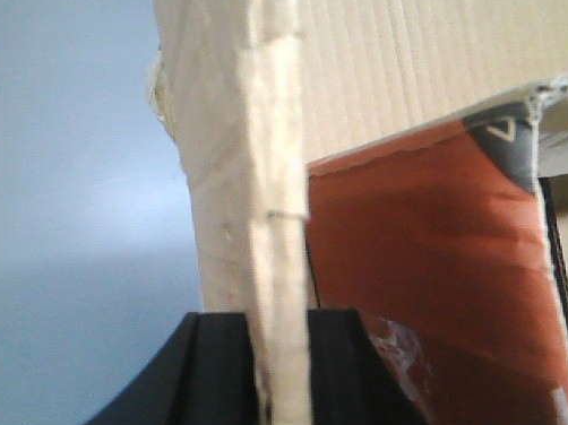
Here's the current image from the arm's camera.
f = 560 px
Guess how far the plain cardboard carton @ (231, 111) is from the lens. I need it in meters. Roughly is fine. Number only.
0.10
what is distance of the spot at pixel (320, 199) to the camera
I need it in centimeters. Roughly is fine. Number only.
26
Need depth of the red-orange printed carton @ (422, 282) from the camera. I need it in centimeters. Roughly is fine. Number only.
19
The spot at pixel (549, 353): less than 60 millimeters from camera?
No.
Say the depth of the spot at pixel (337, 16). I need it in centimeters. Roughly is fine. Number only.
29
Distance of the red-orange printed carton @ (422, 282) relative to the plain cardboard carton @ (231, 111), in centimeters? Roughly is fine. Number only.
11
